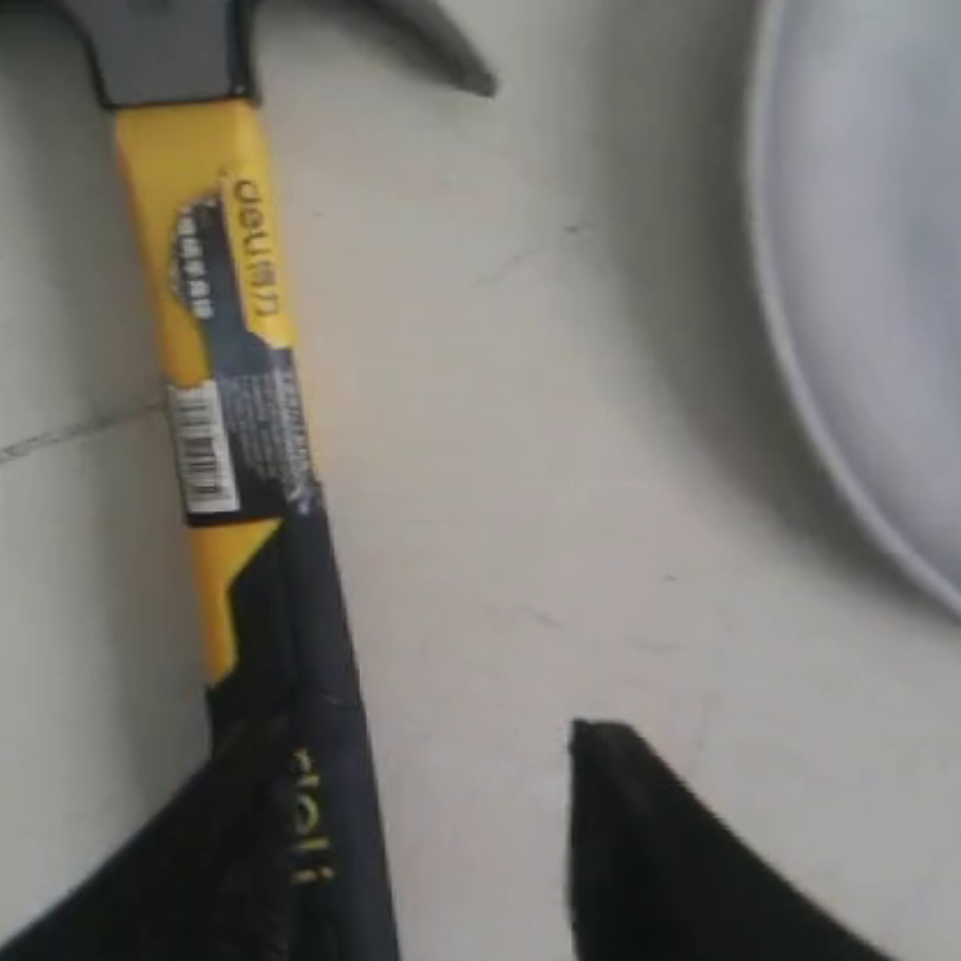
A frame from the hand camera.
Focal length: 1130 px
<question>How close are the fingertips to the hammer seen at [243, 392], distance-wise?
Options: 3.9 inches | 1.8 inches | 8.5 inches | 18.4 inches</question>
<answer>3.9 inches</answer>
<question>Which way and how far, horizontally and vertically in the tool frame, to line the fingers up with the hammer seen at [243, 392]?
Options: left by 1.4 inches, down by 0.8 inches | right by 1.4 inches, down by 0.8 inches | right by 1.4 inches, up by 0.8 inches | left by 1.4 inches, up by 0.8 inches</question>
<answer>left by 1.4 inches, up by 0.8 inches</answer>
